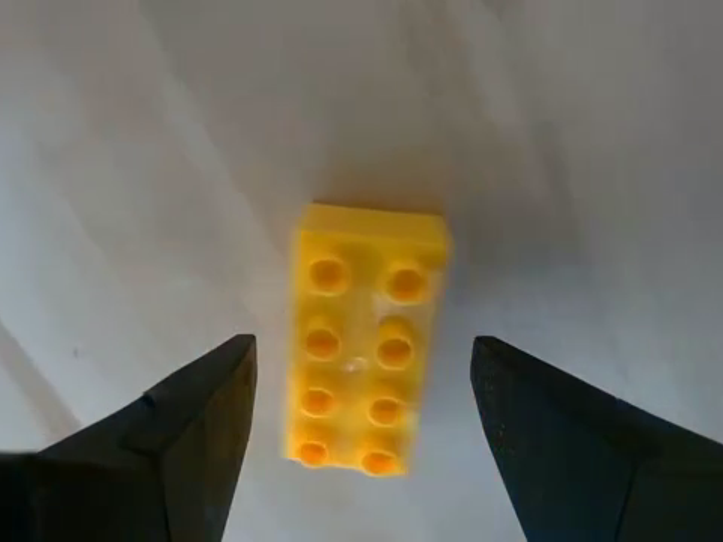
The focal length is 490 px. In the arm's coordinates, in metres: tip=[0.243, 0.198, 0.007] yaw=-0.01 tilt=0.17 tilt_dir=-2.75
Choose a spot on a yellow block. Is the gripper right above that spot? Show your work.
Yellow block: at (371, 255)
Spot straight below the gripper: (374, 360)
Gap right in the image ≈ -0.002 m
Gap up in the image ≈ 0.025 m
Image right, in the arm's axes = (cos(yaw), sin(yaw)) = (cos(-0.01), sin(-0.01)) = (1.000, -0.010)
Image up, in the arm's axes = (-sin(yaw), cos(yaw)) = (0.010, 1.000)
Move = gap right · image right + gap up · image up = -0.002 · (1.000, -0.010) + 0.025 · (0.010, 1.000) = (-0.002, 0.025) m
Goal = tip + move = (0.243, 0.198) + (-0.002, 0.025) = (0.241, 0.223) m
Length of the move = √((-0.002)² + 0.025²) = 0.025 m
Lined up (within 0.02 m)? 0.025 ≥ 0.02, so no
